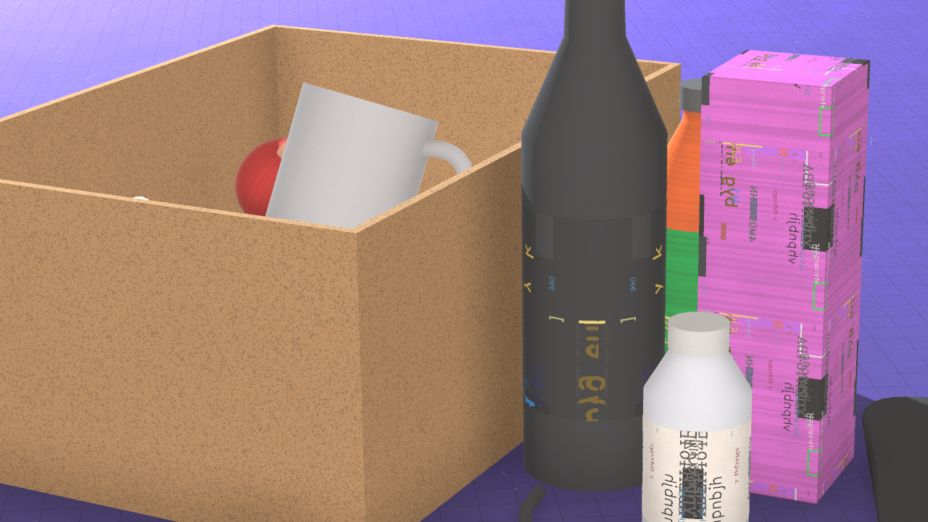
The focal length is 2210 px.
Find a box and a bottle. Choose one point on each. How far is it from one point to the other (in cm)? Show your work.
Box: at (787, 253), depth ~ 111.9 cm
Bottle: at (697, 427), depth ~ 106.6 cm
Offset across the image ~ 9.8 cm
Depth offset = 111.9 - 106.6 = 5.3 cm
Total distance = sqrt(offset across the image**2 + depth offset**2) = sqrt(9.8**2 + 5.3**2) = 11.1 cm
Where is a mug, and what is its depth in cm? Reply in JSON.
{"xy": [352, 159], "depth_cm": 126.5}
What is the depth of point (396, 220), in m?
1.075
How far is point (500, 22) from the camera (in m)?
2.358
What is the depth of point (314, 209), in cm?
126.8
